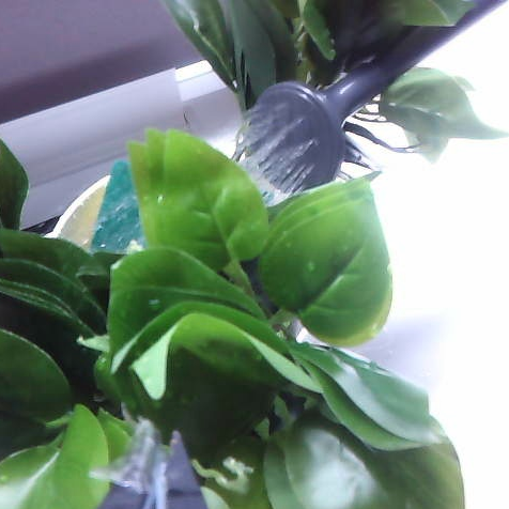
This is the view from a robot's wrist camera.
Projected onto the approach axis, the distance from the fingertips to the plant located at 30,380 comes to 4 cm.
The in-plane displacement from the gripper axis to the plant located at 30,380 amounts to 4 cm left and 2 cm down.
